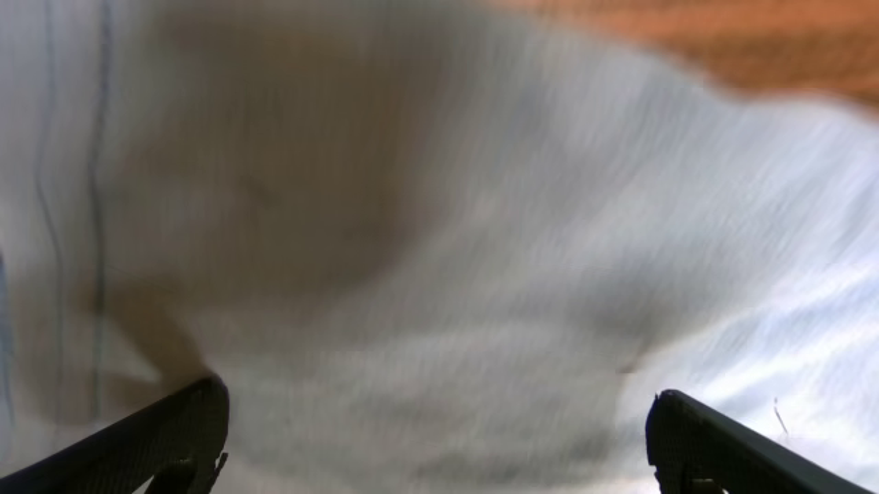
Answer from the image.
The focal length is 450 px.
Input: Is the cloth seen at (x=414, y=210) less than 1 inch away from the gripper tips or not?
Output: No.
